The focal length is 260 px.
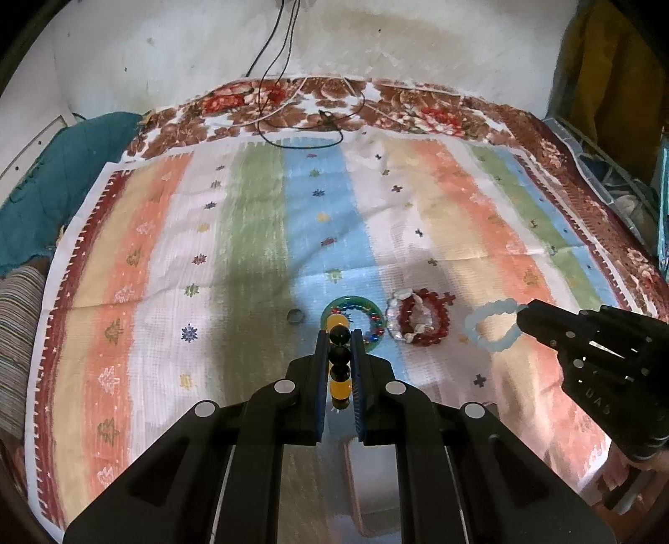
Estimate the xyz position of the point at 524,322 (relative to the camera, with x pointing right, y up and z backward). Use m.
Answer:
(0.130, -0.033, -0.143)

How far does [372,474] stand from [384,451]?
0.027 m

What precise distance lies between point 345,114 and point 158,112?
24.71 inches

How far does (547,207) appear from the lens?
0.502m

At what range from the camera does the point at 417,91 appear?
27.02 inches

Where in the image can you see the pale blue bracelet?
[494, 327]

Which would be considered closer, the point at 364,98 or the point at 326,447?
the point at 326,447

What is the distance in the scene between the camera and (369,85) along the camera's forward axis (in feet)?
2.118

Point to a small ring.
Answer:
[296, 316]

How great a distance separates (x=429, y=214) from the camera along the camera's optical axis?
1.331 feet

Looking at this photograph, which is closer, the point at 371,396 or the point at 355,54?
the point at 371,396

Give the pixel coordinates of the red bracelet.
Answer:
[425, 322]

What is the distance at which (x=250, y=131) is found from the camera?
0.547 meters

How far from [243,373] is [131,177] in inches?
22.27

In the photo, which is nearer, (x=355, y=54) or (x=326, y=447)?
(x=326, y=447)

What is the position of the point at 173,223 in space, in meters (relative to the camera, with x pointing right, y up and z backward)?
(-0.278, 0.088, -0.362)

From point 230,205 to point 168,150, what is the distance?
1.146 feet

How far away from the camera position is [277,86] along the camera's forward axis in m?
0.638

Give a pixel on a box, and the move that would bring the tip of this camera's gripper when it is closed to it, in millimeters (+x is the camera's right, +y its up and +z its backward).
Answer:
(372,481), offset (33, -165, -59)

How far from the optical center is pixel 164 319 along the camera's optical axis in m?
0.267

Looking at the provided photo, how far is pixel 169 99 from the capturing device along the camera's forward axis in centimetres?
57.9
